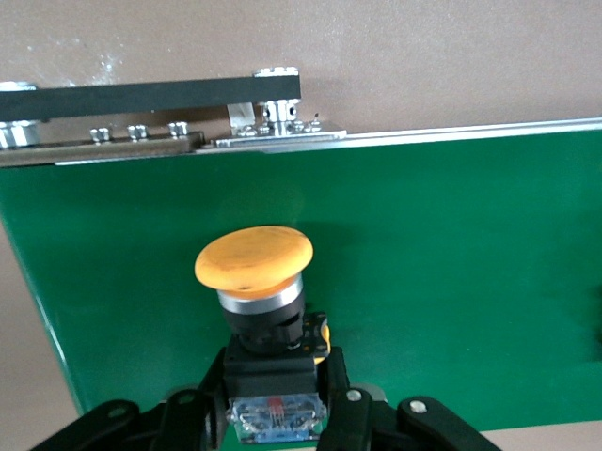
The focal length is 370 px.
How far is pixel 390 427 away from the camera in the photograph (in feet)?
0.352

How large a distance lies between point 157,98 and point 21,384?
0.233 metres

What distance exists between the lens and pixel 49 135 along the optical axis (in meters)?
0.188

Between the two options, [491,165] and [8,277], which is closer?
[491,165]

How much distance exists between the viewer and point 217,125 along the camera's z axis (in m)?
0.190

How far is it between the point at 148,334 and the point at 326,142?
109mm

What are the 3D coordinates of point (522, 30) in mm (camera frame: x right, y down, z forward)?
(111, -101, 183)

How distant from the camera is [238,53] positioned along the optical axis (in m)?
0.180

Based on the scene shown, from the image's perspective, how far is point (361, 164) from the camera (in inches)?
5.15

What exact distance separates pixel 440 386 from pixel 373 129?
0.437 ft

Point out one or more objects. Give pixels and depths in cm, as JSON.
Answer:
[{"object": "green belt", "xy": [451, 283], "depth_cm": 15.0}]

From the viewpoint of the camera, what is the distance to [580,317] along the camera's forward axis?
0.524 ft

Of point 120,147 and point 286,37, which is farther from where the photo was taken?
point 286,37

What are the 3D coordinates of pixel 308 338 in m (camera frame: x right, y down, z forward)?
(0.002, 0.039, 0.131)

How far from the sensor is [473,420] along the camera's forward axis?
0.176 m

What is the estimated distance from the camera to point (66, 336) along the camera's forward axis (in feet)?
0.509

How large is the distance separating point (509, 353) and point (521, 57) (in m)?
0.149
